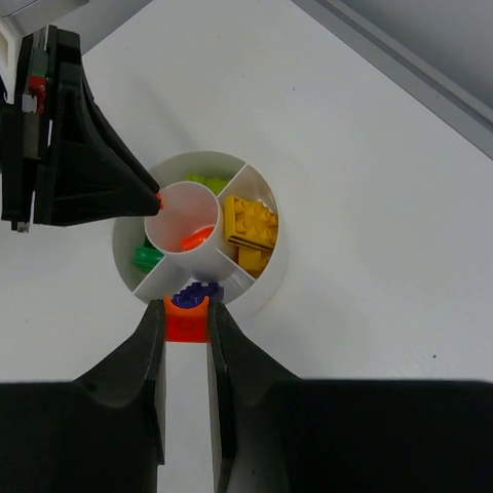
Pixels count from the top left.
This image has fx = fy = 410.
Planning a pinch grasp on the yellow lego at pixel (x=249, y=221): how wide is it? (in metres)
0.037
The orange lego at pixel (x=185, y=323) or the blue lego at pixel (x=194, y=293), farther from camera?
blue lego
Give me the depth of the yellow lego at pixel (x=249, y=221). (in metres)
0.319
